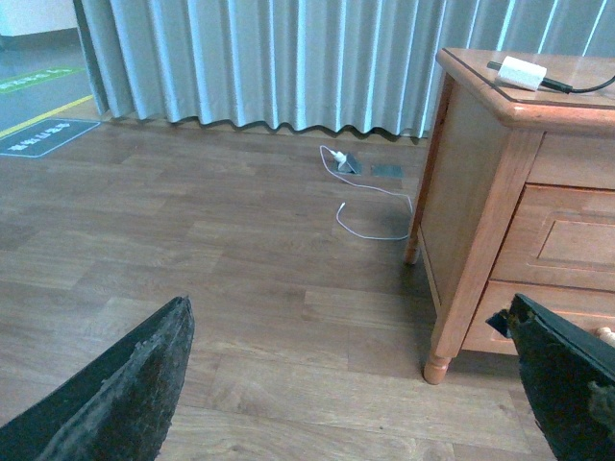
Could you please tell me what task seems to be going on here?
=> Unclear, perhaps approaching the wooden drawers
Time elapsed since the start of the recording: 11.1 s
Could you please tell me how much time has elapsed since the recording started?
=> 11.1 seconds have elapsed since the recording started.
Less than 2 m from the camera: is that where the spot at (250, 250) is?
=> yep
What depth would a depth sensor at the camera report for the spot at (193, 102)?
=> 1.77 m
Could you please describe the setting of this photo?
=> A room with a wood-look floor
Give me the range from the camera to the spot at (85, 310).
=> 0.83 m
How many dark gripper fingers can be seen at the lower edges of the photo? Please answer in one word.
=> Two
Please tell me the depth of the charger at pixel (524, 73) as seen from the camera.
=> 0.43 m
